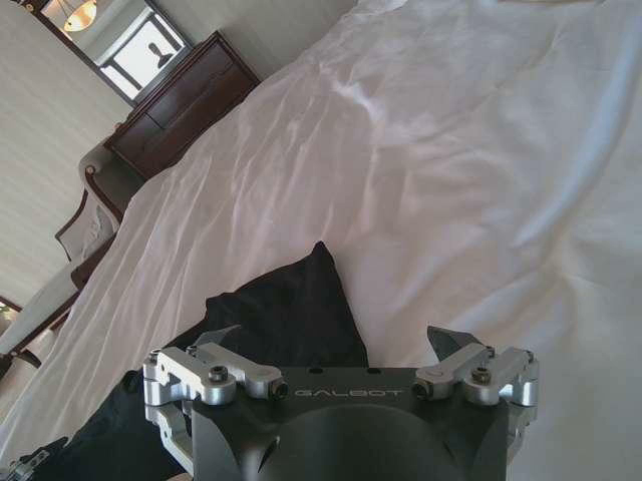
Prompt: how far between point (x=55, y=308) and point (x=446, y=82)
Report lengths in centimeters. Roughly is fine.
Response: approx. 360 centimeters

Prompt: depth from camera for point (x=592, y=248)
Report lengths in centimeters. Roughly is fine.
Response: approx. 23 centimeters

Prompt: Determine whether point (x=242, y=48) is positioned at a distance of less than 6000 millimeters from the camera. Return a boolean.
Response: true

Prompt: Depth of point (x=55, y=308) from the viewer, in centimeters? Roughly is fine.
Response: approx. 317 centimeters

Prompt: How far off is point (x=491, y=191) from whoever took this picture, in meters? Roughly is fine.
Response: approx. 0.31 meters

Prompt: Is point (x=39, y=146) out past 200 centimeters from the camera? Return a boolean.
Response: true

